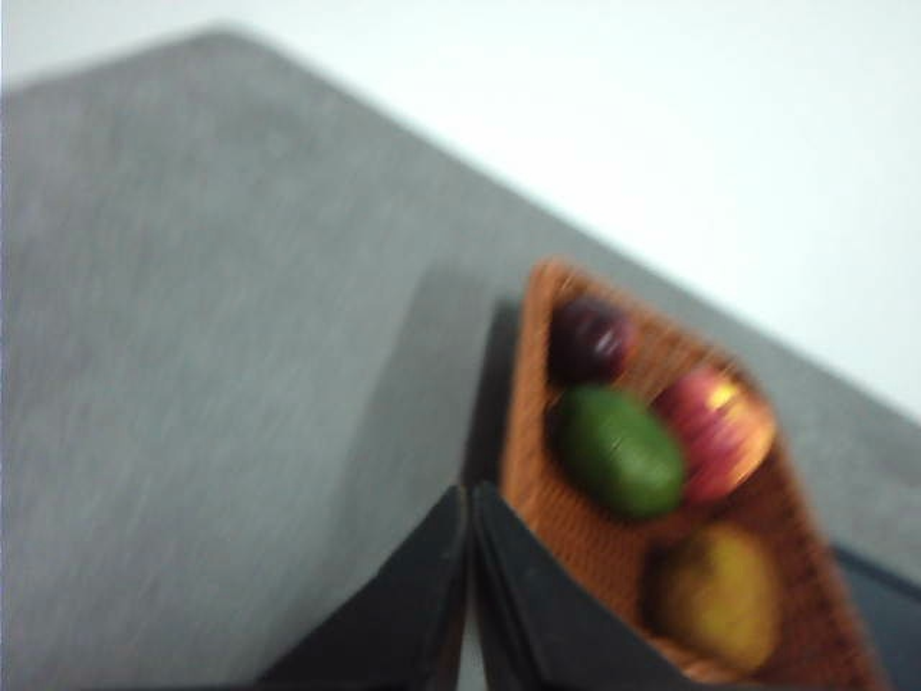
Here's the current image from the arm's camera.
For the dark red fruit at (593, 337) and the woven basket at (823, 651), whose distance to the camera is larger? The dark red fruit is further away.
Estimate the distance between the camera and the green fruit at (619, 452). In cm, please. Roughly 34.1cm.
Any idea how wide the green fruit at (619, 452) is, in cm? 5.6cm wide.
Measure the straight-line distance from the woven basket at (823, 651) to the green fruit at (619, 452). In cm, please. About 12.9cm.
What would a ruler say the green fruit at (619, 452) is, lengthwise, in cm? Probably 8.3cm.
